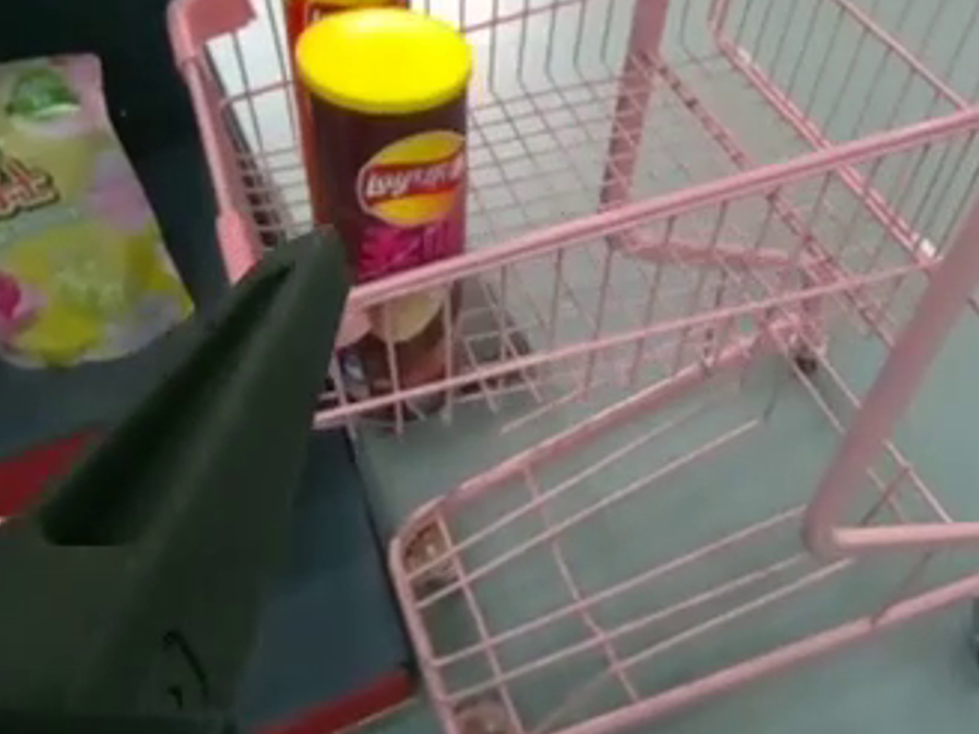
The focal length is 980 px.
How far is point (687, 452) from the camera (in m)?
1.20
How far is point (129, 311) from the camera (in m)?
0.67
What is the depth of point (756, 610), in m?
1.08
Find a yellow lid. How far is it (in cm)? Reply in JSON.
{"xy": [383, 58], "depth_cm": 38.6}
